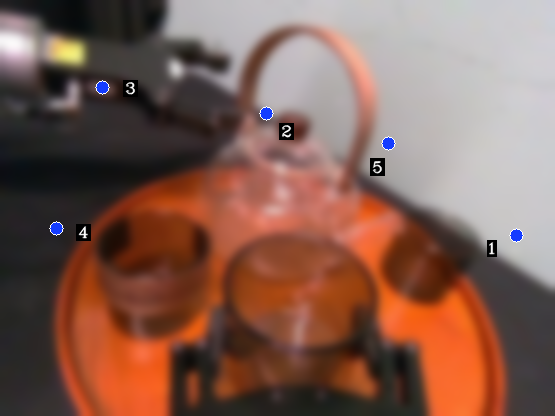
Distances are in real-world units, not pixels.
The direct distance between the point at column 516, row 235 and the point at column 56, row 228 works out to 47 cm.
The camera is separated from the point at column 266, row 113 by 65 cm.
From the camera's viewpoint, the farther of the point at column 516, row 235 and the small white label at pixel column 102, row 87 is the point at column 516, row 235.
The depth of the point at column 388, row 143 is 47 cm.
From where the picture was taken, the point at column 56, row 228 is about 30 cm away.
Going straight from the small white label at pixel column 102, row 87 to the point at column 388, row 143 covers 36 cm.
